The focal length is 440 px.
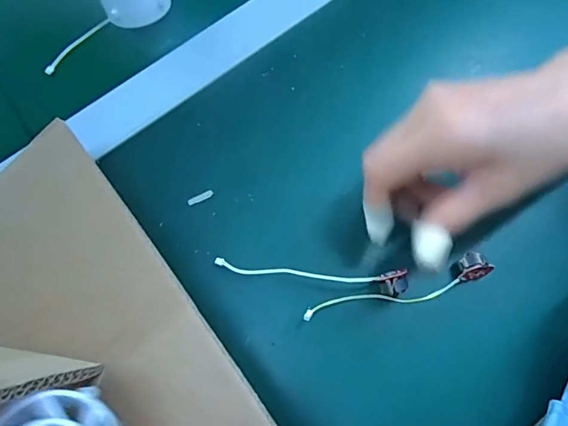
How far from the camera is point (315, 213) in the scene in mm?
288

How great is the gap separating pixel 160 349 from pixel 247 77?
195 millimetres

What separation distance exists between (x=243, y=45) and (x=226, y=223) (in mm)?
135

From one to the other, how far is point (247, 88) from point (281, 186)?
0.08 meters

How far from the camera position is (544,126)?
197 mm

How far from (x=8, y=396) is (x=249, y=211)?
0.17 m

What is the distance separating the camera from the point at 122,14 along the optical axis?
32.3 cm

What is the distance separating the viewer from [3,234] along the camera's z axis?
9.73 inches

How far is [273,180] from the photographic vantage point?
29.8cm

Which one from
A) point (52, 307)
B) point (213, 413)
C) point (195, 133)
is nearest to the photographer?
point (213, 413)

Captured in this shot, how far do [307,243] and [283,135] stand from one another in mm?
81

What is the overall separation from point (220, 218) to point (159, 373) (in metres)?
0.11

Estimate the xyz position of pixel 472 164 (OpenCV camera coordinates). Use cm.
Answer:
(8.6, -2.2, 20.2)

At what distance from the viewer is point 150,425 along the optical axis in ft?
0.66

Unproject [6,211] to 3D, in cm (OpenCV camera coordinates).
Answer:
(-15.5, -0.1, 24.9)

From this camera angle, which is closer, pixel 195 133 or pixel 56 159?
pixel 56 159

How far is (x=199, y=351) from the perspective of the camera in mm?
207

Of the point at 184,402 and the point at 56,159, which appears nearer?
the point at 184,402

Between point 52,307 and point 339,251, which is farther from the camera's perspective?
point 339,251

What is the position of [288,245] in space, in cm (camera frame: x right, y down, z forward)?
(0.3, 2.0, 27.8)

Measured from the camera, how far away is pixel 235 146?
0.30 metres

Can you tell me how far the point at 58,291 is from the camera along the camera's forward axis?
0.769 feet

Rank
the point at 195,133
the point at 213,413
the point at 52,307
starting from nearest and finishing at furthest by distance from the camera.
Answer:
the point at 213,413, the point at 52,307, the point at 195,133
